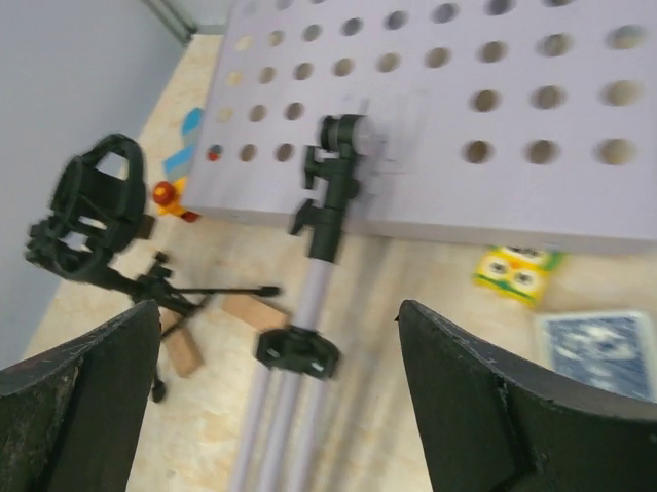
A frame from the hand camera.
If an editor dragged the two together until they overlapped, respecting occlusion by depth, which of the brown block seen at [183, 352] or the blue card deck seen at [597, 345] would stay fully visible?
A. the blue card deck
B. the brown block
Answer:
A
Subtracting the camera distance of the blue card deck seen at [597, 345] from that of the brown block seen at [183, 352], is the result positive or negative?
A. positive
B. negative
Answer:
A
Was the camera aimed too far right to have the blue card deck seen at [597, 345] centred?
A. no
B. yes
Answer:
A
If the gripper moves right in the camera's view, relative to the blue card deck seen at [597, 345] is it heading toward it or away from it?
A. away from it
B. toward it
Answer:
B
